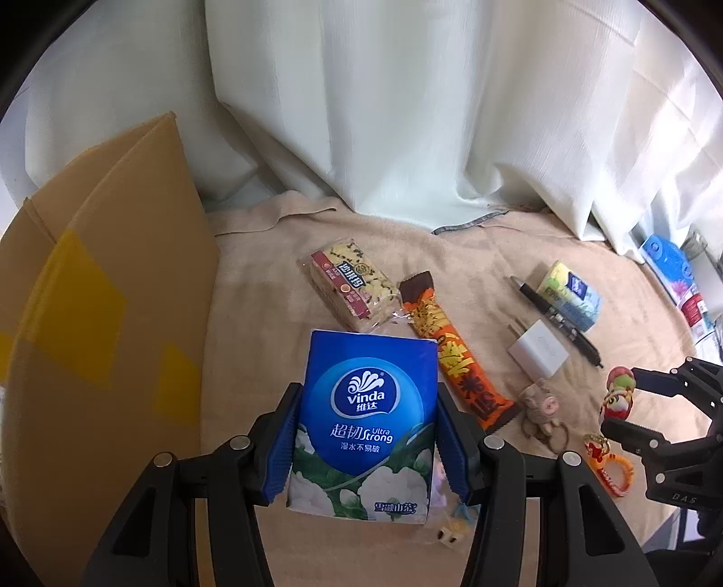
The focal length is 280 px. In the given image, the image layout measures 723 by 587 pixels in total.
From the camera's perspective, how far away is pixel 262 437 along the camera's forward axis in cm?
7.6

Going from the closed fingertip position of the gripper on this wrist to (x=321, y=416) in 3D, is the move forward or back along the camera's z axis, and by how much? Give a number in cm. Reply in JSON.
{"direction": "back", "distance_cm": 3.8}

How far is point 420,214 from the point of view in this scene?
0.966 ft

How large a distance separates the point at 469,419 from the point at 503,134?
0.27 meters

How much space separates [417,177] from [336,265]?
161 mm

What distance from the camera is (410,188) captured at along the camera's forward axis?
29.3cm

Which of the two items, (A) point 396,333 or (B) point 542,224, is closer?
(A) point 396,333

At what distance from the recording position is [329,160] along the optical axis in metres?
0.23

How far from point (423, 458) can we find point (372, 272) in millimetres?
152

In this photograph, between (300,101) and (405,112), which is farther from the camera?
(405,112)

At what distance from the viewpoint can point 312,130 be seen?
0.20 metres

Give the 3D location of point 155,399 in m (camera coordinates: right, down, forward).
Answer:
(-0.122, 0.049, 0.122)

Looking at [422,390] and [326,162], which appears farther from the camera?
[326,162]

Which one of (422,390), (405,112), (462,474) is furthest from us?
(405,112)

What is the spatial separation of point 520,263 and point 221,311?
313 millimetres

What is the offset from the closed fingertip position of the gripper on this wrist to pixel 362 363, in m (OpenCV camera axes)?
(-0.001, -0.017, -0.030)

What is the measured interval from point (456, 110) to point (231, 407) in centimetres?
34.1

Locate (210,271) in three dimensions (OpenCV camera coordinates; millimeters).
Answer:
(-145, -42, 230)

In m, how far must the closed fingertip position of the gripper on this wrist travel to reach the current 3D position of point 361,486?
0.05

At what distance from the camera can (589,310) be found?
0.704ft

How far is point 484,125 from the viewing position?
224 millimetres

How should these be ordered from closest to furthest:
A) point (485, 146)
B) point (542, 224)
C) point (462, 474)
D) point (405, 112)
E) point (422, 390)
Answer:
1. point (462, 474)
2. point (422, 390)
3. point (405, 112)
4. point (485, 146)
5. point (542, 224)

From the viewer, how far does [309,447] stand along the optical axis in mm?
88

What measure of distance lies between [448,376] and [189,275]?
0.22 metres

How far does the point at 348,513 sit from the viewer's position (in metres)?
0.08

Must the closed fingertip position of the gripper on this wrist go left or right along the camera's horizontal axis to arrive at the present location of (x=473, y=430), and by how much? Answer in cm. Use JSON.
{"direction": "right", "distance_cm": 3.6}

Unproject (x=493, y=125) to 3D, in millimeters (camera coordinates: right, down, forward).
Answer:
(132, -196, 215)
